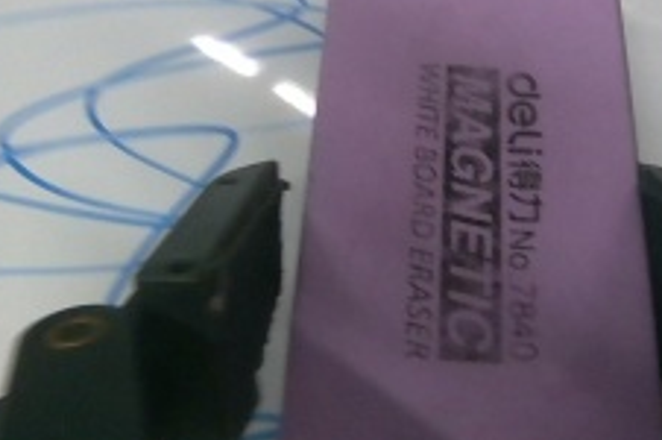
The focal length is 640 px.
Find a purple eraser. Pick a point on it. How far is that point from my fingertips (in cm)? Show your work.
Where the fingertips would meet: at (439, 215), depth ~ 11.2 cm
Purple eraser: at (478, 420), depth ~ 7.6 cm
Ahead = object depth - fingertip depth = 7.6 - 11.2 = -3.6 cm
Right of the fingertips ~ 0.2 cm
Down from the fingertips ~ 2.2 cm
Straight-line distance = sqrt(ahead**2 + right**2 + down**2) = sqrt((-3.6)**2 + 0.2**2 + 2.2**2) = 4.2 cm
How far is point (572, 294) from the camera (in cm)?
8.0
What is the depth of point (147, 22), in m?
0.142
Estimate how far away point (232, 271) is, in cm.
7.1
